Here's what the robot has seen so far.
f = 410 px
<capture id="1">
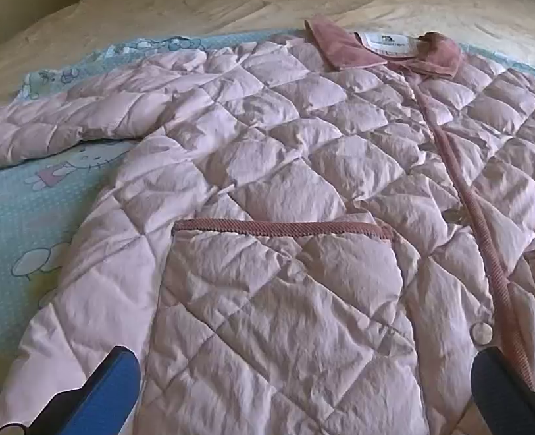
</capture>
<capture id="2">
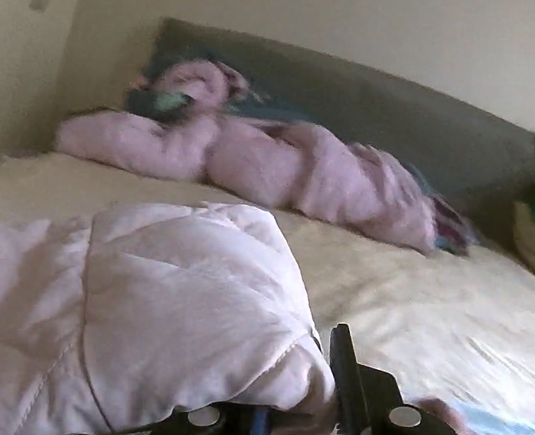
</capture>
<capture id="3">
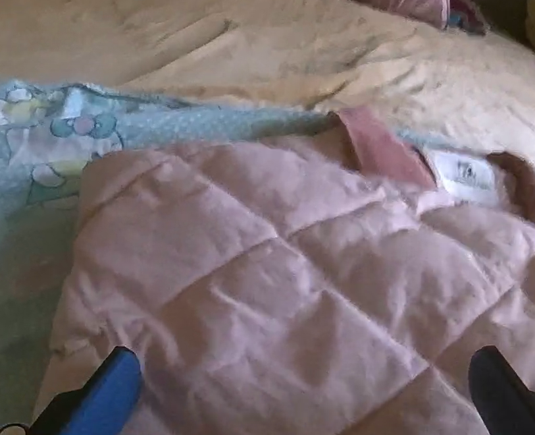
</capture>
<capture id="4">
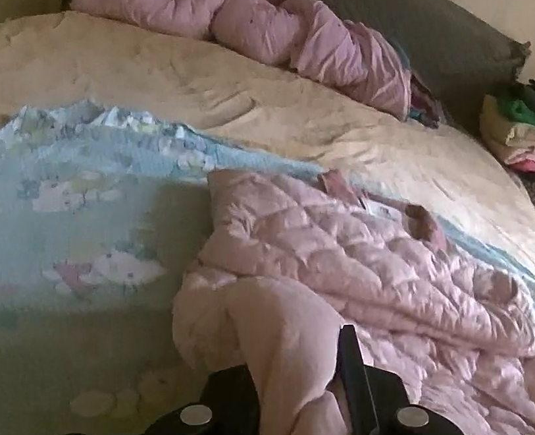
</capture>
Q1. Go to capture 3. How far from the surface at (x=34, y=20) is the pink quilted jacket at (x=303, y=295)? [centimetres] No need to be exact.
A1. 70cm

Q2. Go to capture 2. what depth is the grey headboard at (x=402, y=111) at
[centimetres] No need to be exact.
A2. 181cm

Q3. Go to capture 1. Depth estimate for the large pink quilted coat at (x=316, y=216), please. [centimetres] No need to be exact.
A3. 27cm

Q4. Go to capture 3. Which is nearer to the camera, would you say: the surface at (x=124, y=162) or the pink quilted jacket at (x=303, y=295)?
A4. The pink quilted jacket at (x=303, y=295)

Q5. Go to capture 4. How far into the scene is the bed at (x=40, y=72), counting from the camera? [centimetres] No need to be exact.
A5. 73cm

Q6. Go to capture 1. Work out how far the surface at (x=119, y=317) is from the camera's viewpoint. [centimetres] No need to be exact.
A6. 21cm

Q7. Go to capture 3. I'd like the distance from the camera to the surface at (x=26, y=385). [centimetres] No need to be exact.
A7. 16cm

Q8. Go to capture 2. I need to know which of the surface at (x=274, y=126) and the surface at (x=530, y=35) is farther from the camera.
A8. The surface at (x=530, y=35)

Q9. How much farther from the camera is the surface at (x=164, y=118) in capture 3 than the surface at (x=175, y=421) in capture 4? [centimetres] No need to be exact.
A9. 22cm

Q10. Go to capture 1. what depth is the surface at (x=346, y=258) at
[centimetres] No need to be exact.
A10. 23cm

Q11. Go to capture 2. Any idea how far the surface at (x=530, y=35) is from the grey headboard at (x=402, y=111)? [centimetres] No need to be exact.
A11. 92cm

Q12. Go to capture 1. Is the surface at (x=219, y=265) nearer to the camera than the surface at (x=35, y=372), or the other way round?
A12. The surface at (x=35, y=372)

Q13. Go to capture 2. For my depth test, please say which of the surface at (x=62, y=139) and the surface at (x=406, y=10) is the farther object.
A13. The surface at (x=406, y=10)

